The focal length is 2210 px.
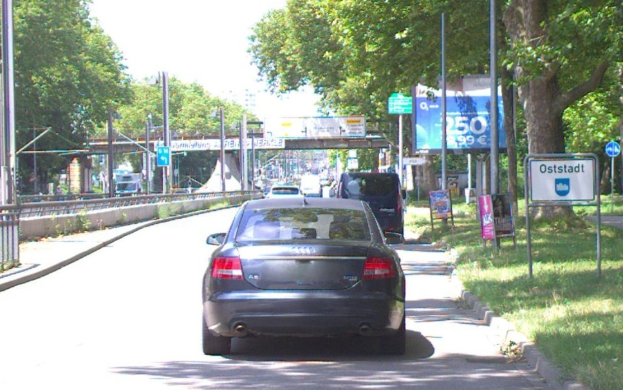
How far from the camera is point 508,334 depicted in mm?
21755

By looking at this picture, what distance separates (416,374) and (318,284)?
1.62 meters

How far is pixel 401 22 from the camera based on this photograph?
7154 cm

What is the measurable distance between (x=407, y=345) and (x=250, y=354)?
1.38 meters

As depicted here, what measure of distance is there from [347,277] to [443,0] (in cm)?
5358

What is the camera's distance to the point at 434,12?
70.9 metres

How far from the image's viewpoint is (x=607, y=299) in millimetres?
23568

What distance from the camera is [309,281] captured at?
18603 mm

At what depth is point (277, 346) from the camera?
65.0 ft

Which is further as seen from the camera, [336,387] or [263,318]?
[263,318]

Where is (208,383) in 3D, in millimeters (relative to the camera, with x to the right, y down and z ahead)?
(-767, 1393, 16385)

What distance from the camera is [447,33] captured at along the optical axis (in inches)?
2785

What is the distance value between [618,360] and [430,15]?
184ft

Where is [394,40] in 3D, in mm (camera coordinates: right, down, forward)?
(2810, -5195, 74966)

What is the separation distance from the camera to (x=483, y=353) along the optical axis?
19512mm

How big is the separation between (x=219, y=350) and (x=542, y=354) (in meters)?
2.85

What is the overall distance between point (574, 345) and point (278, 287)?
2.56 m

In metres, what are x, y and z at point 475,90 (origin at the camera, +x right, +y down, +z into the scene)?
(5.95, -3.74, 79.61)

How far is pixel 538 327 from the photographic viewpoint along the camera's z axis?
70.0 feet

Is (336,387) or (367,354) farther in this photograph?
(367,354)

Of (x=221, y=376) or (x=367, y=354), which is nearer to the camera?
(x=221, y=376)
